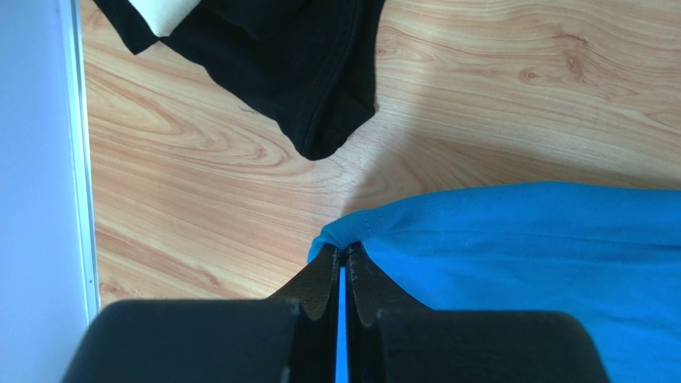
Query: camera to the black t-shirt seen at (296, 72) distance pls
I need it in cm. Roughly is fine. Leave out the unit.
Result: 17
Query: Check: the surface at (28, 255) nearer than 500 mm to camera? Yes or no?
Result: yes
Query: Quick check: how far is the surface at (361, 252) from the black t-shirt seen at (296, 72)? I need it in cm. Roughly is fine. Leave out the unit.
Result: 10
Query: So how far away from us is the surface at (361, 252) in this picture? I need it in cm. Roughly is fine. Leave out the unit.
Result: 12
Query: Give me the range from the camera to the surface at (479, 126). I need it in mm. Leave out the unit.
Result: 182
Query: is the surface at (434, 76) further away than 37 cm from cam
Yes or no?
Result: no
